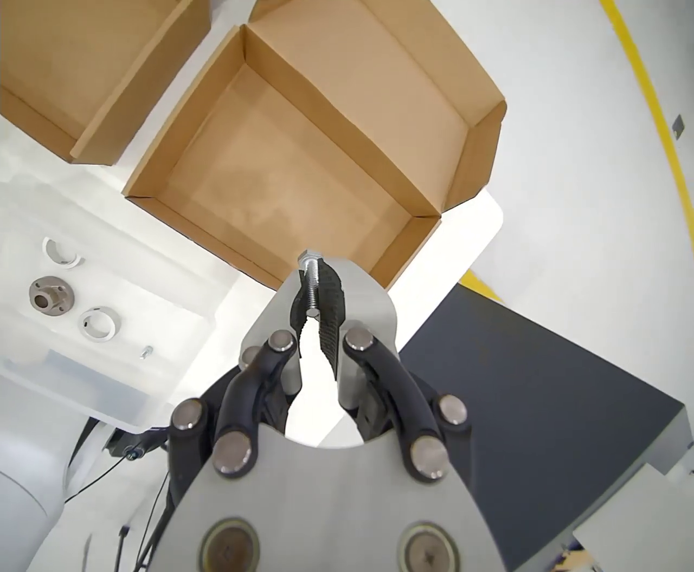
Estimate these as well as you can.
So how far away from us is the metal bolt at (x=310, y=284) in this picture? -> It's 125 mm away.
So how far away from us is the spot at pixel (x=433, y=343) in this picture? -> It's 1123 mm away.
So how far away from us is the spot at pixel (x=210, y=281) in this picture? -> It's 380 mm away.
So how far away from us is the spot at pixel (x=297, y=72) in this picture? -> It's 269 mm away.
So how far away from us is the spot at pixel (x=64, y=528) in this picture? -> It's 1280 mm away.
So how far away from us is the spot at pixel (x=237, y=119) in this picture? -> It's 325 mm away.
